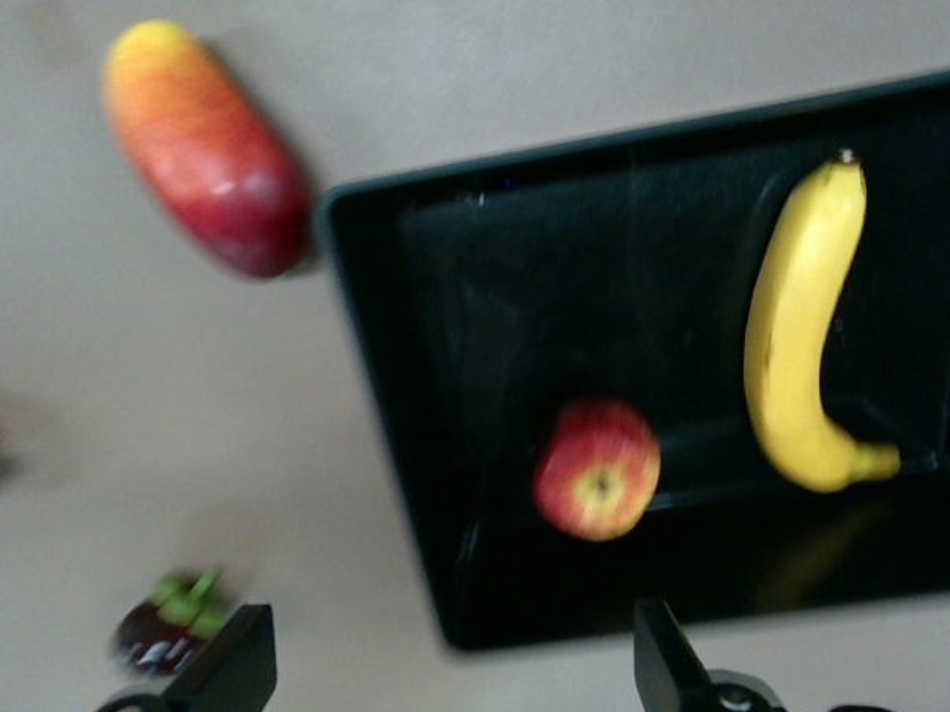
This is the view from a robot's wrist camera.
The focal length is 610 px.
If a card slides sideways across the lens and the apple is still visible after the banana is hidden, which side did the card come from, left or right? right
To get the banana more centred, should the arm rotate the camera a bit right? yes
On which side of the apple, right or left as the camera sees it, should a brace go so it doesn't tip when the gripper pulls it sideways? left
Trimming the image from the bottom edge upward, which of the banana or the apple stays visible longer? the banana
If you cropped rows off the top of the photo one at a time, which of the banana or the apple would disappear first? the banana
